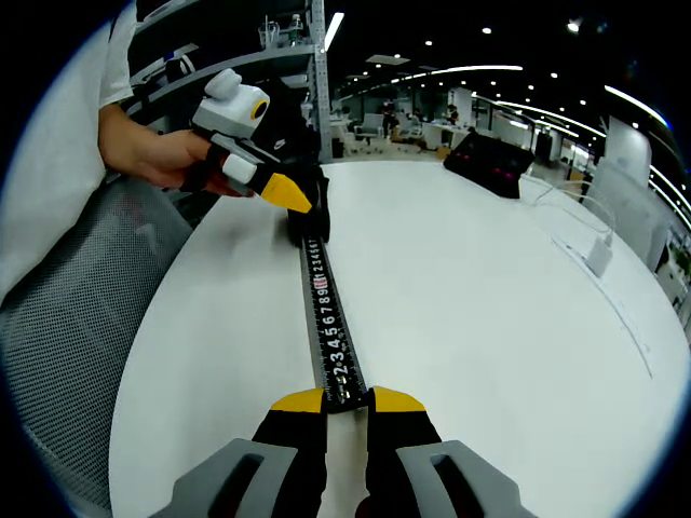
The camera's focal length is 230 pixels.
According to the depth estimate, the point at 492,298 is 18.1 centimetres from the camera.
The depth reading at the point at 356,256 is 24.0 centimetres.
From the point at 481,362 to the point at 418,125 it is 534.4 centimetres.
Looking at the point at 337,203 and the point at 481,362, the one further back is the point at 337,203.
